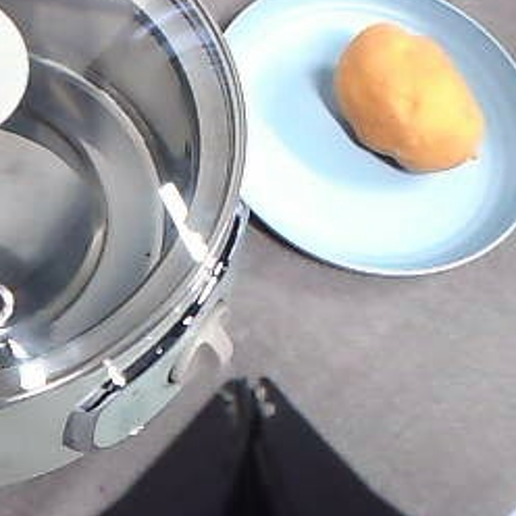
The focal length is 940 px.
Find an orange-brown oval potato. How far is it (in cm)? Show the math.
Position in the image: (410, 109)
Edge pixels: (360, 32), (450, 167)
Apparent span = √((450 − 360)² + (167 − 32)²) = 162 px
Actual span ≈ 9.1 cm
Distance from the camera = focal length × actual span ÷ apparent span = 940 × 9.1 ÷ 162 = 52.8 cm
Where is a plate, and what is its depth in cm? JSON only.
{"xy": [346, 207], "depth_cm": 53.2}
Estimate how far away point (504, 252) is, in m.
0.543
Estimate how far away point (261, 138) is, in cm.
54.1
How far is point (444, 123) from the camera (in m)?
0.519
